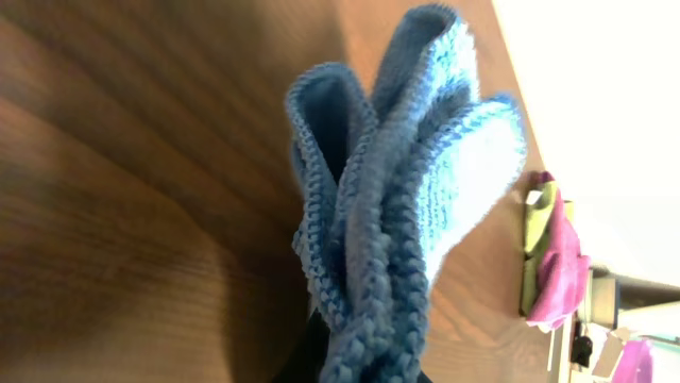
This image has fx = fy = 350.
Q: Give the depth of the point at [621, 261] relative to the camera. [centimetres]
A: 105.8
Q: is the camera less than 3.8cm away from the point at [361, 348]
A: No.
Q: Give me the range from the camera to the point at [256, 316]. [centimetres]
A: 14.5
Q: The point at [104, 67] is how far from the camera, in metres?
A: 0.099
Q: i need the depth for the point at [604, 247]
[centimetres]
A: 99.7
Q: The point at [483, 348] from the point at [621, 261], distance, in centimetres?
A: 95.6
